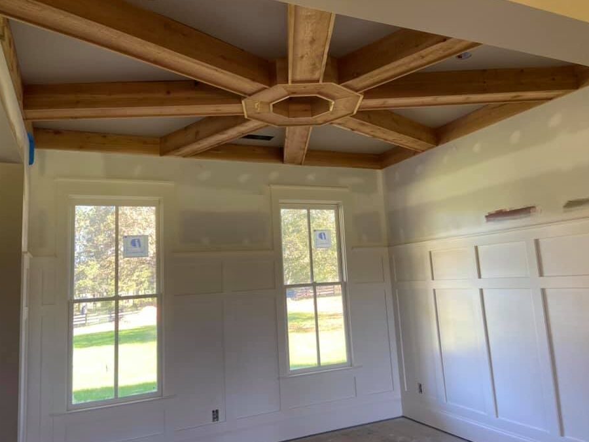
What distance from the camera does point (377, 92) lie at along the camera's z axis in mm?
2955

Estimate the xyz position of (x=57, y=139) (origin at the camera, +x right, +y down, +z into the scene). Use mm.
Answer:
(-2128, -728, 3686)

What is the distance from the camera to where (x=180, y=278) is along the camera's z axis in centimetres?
398

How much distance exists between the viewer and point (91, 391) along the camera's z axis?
3.60 metres

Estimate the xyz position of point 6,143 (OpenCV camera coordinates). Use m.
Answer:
(-1.56, -0.42, 2.23)

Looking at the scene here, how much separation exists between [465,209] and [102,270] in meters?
3.49

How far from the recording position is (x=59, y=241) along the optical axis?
363 centimetres

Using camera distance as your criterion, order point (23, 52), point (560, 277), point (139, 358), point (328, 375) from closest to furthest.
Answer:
point (23, 52) → point (560, 277) → point (139, 358) → point (328, 375)

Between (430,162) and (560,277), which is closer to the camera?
(560,277)

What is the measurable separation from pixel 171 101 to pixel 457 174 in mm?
2782

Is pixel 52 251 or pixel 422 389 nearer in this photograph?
pixel 52 251

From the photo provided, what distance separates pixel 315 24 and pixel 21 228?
210 centimetres

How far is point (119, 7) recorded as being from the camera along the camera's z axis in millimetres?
2013

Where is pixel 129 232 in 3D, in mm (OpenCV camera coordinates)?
(-1578, 106, 3915)

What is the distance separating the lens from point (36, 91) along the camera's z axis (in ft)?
9.36

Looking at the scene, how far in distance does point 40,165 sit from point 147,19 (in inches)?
88.1

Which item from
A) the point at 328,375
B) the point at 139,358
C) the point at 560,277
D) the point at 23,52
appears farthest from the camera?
the point at 328,375

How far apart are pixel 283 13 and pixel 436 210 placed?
2816 mm

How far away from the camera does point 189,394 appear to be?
384 cm

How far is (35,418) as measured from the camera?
3356 millimetres

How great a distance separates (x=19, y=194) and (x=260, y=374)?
273 cm

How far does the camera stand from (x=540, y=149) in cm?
328

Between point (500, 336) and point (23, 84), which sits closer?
point (23, 84)
